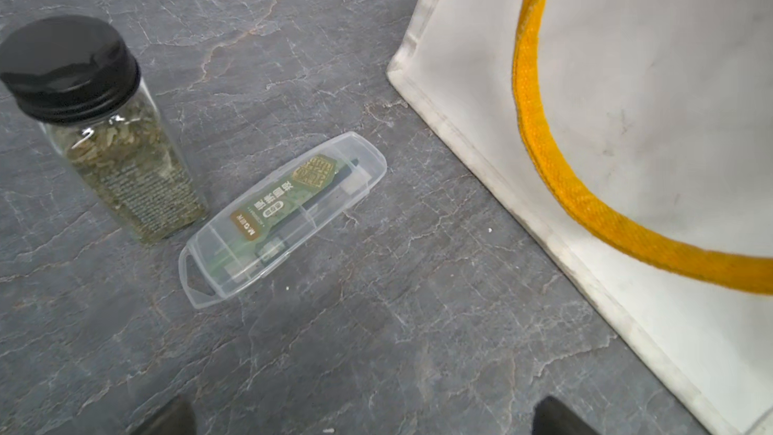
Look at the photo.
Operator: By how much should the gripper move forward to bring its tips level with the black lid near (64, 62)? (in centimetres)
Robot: 7.2 cm
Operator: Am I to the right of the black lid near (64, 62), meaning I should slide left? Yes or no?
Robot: yes
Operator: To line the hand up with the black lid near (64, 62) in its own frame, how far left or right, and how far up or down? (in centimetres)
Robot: left: 10.8 cm, up: 7.5 cm
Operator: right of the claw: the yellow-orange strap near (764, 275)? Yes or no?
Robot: yes
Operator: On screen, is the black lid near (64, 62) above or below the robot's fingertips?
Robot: above
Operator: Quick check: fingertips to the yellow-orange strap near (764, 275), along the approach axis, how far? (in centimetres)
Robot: 4.7 cm
